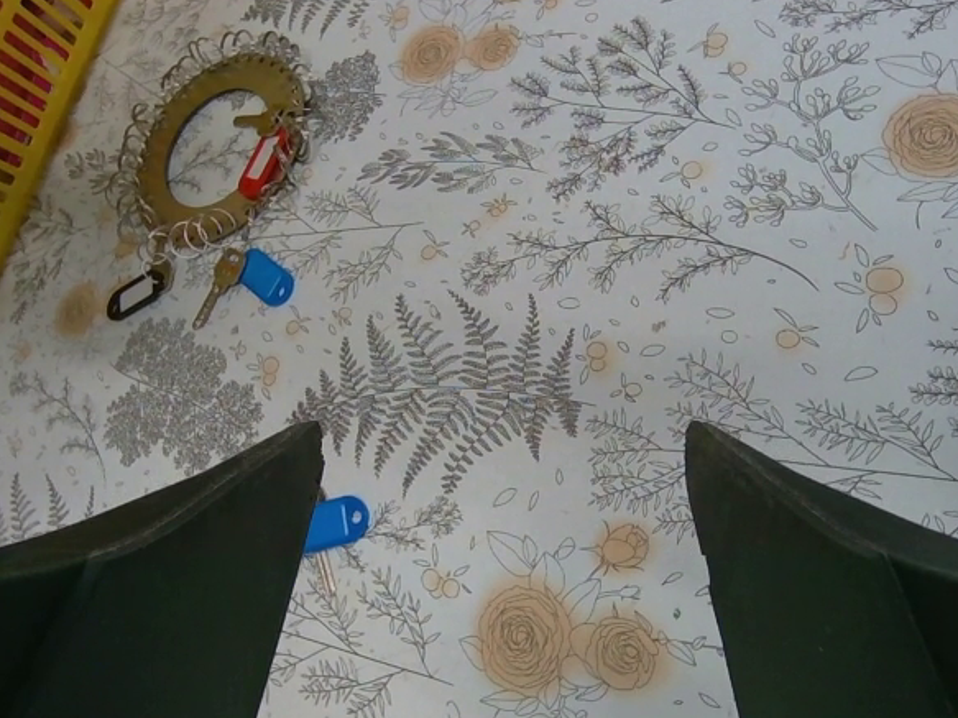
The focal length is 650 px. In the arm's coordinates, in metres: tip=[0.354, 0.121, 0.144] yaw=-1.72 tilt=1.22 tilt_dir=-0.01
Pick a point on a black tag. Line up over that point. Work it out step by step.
Black tag: at (147, 288)
Where the gripper would land: (622, 495)
Gap right in the image ≈ -0.294 m
Gap up in the image ≈ 0.139 m
Image right, in the arm's axes = (cos(yaw), sin(yaw)) = (cos(-1.72), sin(-1.72)) = (-0.149, -0.989)
Image up, in the arm's axes = (-sin(yaw), cos(yaw)) = (0.989, -0.149)
Move = gap right · image right + gap up · image up = -0.294 · (-0.149, -0.989) + 0.139 · (0.989, -0.149) = (0.181, 0.270) m
Goal = tip + move = (0.354, 0.121) + (0.181, 0.270) = (0.535, 0.391) m
Length of the move = √(0.181² + 0.270²) = 0.325 m
Already lined up (within 0.02 m)? 0.325 ≥ 0.02, so no
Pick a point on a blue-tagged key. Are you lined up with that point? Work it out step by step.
Blue-tagged key: at (267, 280)
Where the gripper would land: (622, 495)
Gap right in the image ≈ -0.195 m
Gap up in the image ≈ 0.126 m
Image right, in the arm's axes = (cos(yaw), sin(yaw)) = (cos(-1.72), sin(-1.72)) = (-0.149, -0.989)
Image up, in the arm's axes = (-sin(yaw), cos(yaw)) = (0.989, -0.149)
Move = gap right · image right + gap up · image up = -0.195 · (-0.149, -0.989) + 0.126 · (0.989, -0.149) = (0.154, 0.174) m
Goal = tip + move = (0.354, 0.121) + (0.154, 0.174) = (0.508, 0.295) m
Length of the move = √(0.154² + 0.174²) = 0.232 m
Lined up (within 0.02 m)? 0.232 ≥ 0.02, so no
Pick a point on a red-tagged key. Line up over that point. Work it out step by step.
Red-tagged key: at (263, 170)
Where the gripper would land: (622, 495)
Gap right in the image ≈ -0.203 m
Gap up in the image ≈ 0.198 m
Image right, in the arm's axes = (cos(yaw), sin(yaw)) = (cos(-1.72), sin(-1.72)) = (-0.149, -0.989)
Image up, in the arm's axes = (-sin(yaw), cos(yaw)) = (0.989, -0.149)
Move = gap right · image right + gap up · image up = -0.203 · (-0.149, -0.989) + 0.198 · (0.989, -0.149) = (0.226, 0.171) m
Goal = tip + move = (0.354, 0.121) + (0.226, 0.171) = (0.580, 0.292) m
Length of the move = √(0.226² + 0.171²) = 0.283 m
Already lined up (within 0.02 m)? 0.283 ≥ 0.02, so no
